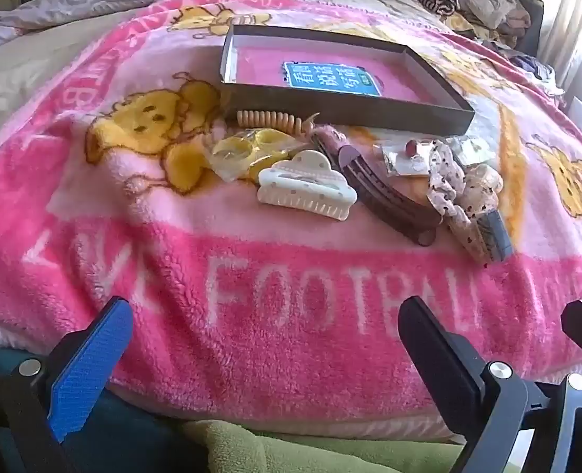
I'm wondering how far the spot at (471, 284) is from the spot at (189, 17). In cm, please. Digits only.
=> 66.7
Out of the spot at (471, 284) and the spot at (173, 413), which one is the farther away?
=> spot at (471, 284)
Give me the depth of the spot at (304, 203). In cm, please. Digits only.
=> 24.5
what's the real distance the spot at (173, 413) to the spot at (304, 203)
In cm, please. Digits only.
=> 18.1
What depth does the camera see the spot at (189, 17) at (cm)? Digits only.
=> 52.9
